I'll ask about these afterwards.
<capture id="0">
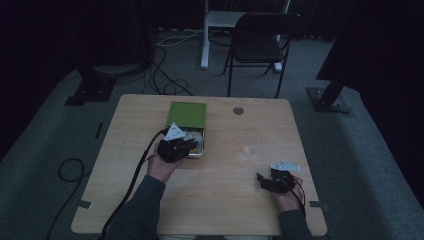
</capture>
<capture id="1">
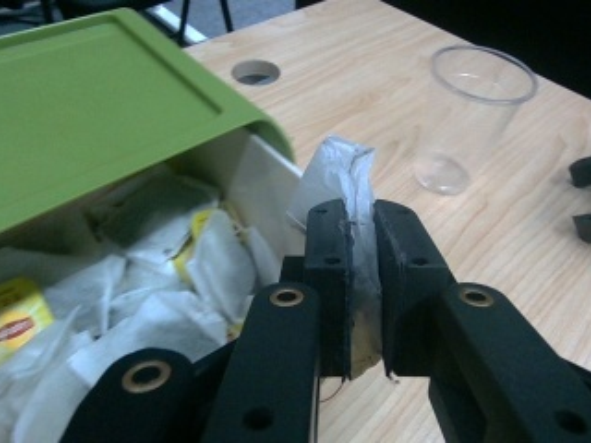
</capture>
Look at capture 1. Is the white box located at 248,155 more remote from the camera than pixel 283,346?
yes
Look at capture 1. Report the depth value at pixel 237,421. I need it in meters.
0.050
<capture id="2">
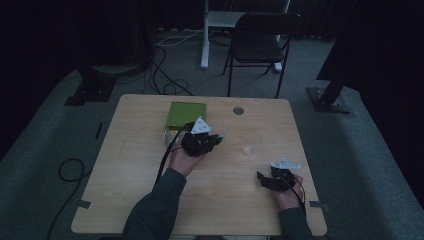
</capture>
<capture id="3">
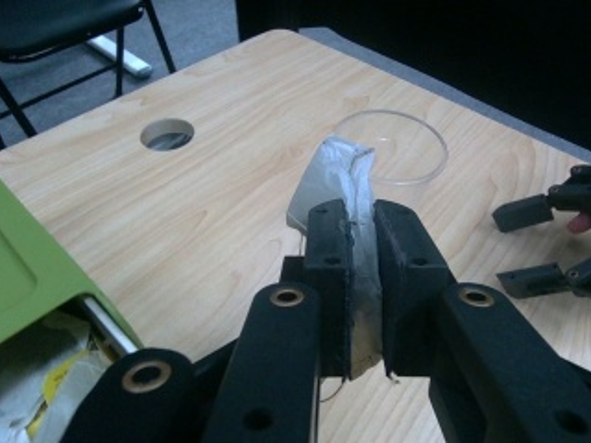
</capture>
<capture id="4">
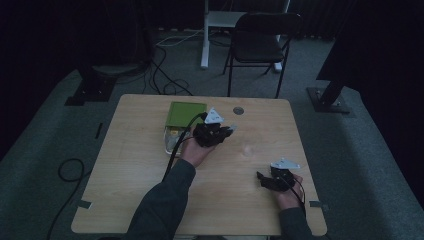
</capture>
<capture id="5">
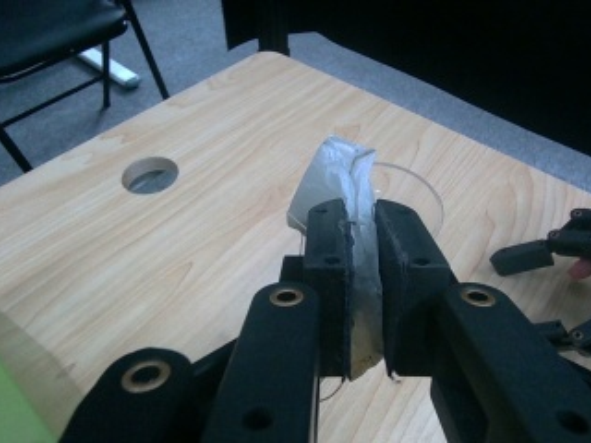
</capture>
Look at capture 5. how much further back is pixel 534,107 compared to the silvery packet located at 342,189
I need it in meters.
1.060
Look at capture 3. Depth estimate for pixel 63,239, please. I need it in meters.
0.310
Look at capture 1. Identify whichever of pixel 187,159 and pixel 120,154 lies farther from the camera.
pixel 187,159
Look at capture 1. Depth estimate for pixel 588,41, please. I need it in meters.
1.063
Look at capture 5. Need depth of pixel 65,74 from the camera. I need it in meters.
1.620
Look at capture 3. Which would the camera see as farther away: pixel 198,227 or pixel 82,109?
pixel 82,109
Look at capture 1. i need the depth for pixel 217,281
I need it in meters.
0.188
